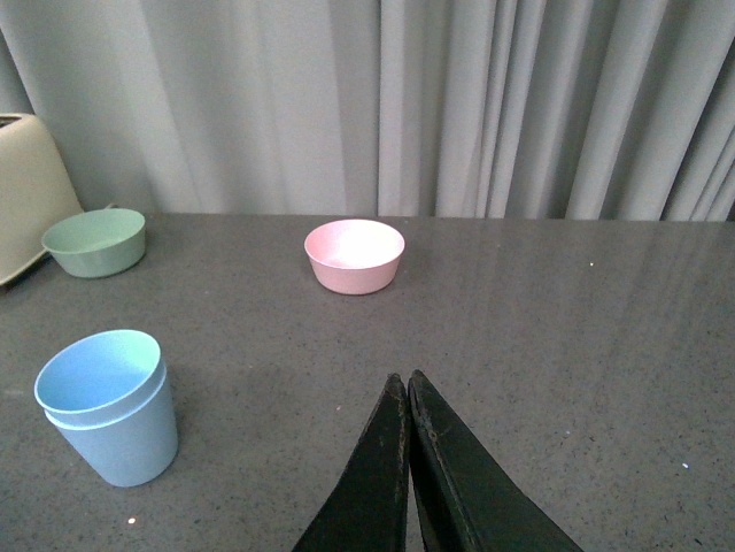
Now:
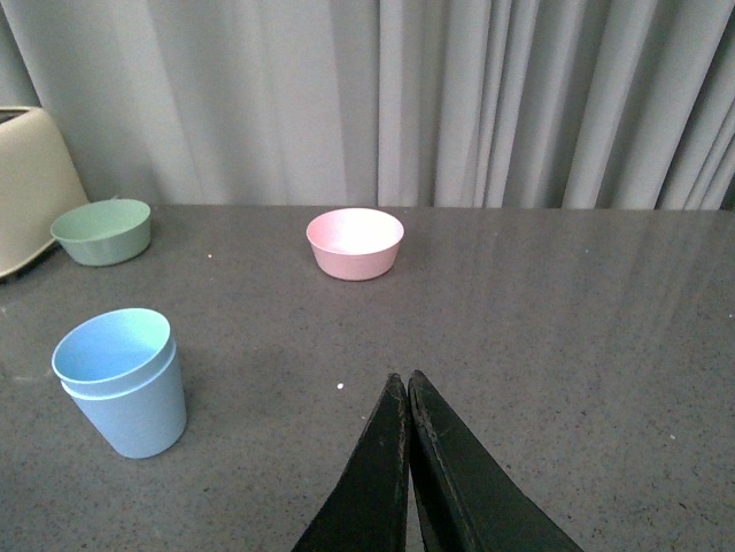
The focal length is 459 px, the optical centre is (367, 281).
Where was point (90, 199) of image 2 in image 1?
[83, 207]
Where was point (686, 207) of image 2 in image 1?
[692, 218]
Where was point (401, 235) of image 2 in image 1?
[402, 248]
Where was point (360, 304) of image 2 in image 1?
[359, 319]
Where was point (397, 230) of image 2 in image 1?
[398, 243]
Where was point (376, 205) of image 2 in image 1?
[376, 215]
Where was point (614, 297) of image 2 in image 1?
[621, 313]
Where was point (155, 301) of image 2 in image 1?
[148, 316]
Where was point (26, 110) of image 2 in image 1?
[19, 118]
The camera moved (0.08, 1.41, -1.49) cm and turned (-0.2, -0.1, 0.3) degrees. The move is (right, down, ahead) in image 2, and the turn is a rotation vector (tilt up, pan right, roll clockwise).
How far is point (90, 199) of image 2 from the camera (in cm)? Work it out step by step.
Same point in image 1: (83, 207)
Lens distortion: small
Without the rotation = (83, 207) rotated by (0.2, 0.1, -0.3) degrees = (84, 207)
Parallax in y = 207 - 199 = 8 px, too small to triangulate
Depth by eye ≈ 73.4 cm
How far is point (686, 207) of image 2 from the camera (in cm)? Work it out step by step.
Same point in image 1: (692, 218)
Lens distortion: small
Without the rotation = (692, 218) rotated by (0.2, 0.1, -0.3) degrees = (693, 215)
Parallax in y = 215 - 207 = 8 px, too small to triangulate
Depth by eye ≈ 71.0 cm
